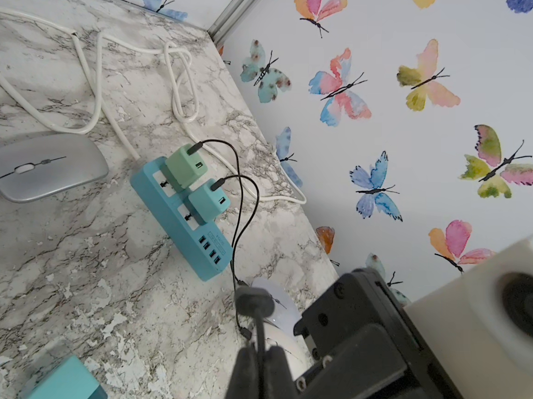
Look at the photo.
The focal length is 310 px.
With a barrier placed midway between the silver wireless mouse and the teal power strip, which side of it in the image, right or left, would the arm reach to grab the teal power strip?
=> right
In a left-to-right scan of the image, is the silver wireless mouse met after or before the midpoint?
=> before
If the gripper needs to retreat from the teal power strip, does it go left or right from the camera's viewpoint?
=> right
